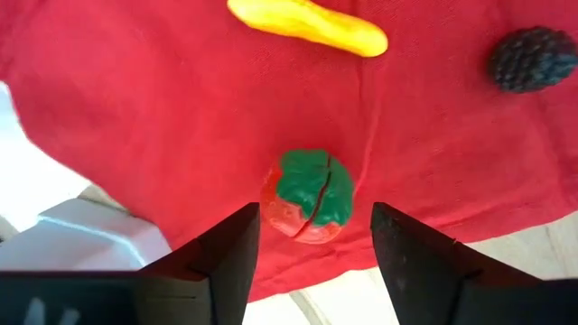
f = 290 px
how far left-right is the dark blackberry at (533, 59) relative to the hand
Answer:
About 6.9 centimeters to the right.
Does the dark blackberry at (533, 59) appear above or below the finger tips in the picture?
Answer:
The dark blackberry at (533, 59) appears above the finger tips in the picture.
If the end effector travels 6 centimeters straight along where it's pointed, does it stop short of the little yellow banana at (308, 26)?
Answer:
Nope
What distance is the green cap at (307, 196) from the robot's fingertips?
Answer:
1.1 centimeters in a straight line.
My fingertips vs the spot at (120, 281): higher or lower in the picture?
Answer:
In the picture, the fingertips appear higher than the spot at (120, 281).
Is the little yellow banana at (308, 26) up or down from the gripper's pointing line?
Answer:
Move the gripper up.
